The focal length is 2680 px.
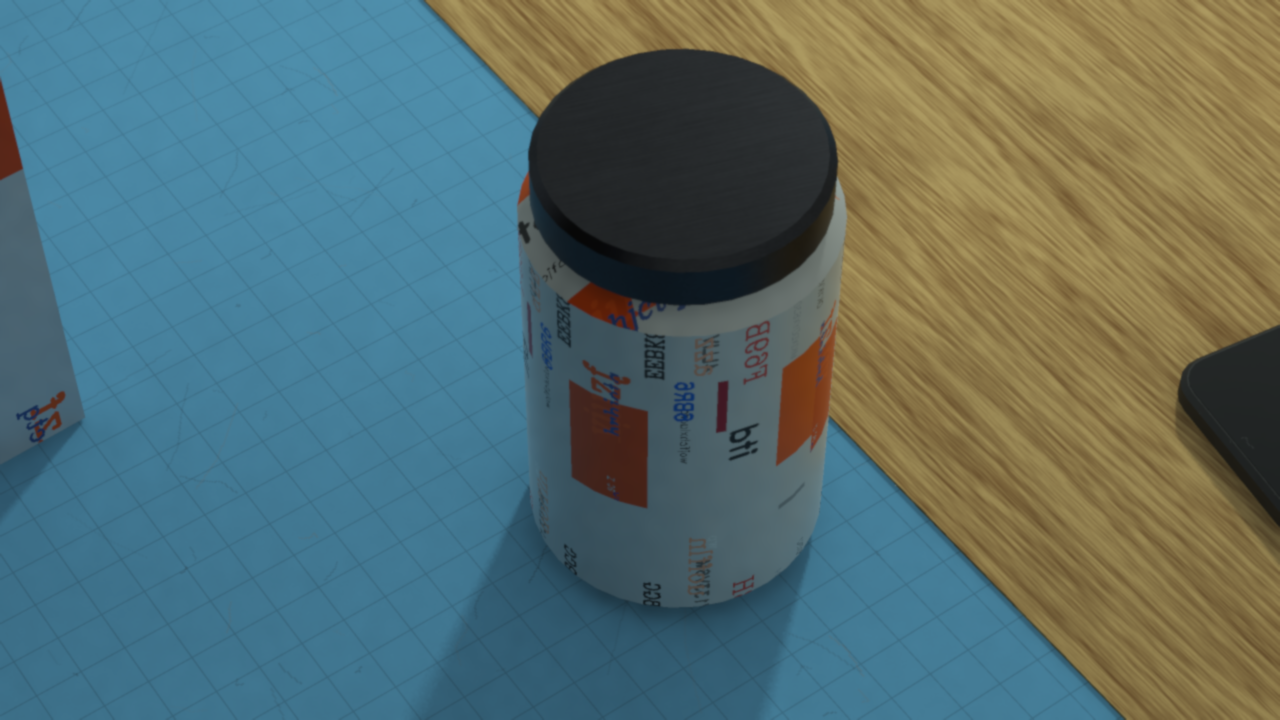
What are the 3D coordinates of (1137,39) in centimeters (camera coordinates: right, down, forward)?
(15.1, -9.7, 81.7)

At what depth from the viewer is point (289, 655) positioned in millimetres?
674

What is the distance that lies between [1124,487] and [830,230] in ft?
0.466

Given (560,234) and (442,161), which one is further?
(442,161)

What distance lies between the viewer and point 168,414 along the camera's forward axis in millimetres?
723

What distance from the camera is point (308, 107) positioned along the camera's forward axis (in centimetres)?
79.8

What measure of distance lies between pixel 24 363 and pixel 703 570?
0.184 meters

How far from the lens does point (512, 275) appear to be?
0.756m

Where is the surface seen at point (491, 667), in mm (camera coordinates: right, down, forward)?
(-37, 77, 672)

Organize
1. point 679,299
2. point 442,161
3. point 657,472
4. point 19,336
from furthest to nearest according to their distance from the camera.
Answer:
point 442,161
point 19,336
point 657,472
point 679,299

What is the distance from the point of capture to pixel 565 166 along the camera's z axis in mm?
601

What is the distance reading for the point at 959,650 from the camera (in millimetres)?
675

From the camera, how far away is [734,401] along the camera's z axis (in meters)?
0.616

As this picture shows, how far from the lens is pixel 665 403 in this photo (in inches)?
24.16

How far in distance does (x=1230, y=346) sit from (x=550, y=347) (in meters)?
0.210

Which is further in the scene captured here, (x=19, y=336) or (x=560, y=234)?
(x=19, y=336)

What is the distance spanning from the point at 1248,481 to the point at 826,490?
0.362ft
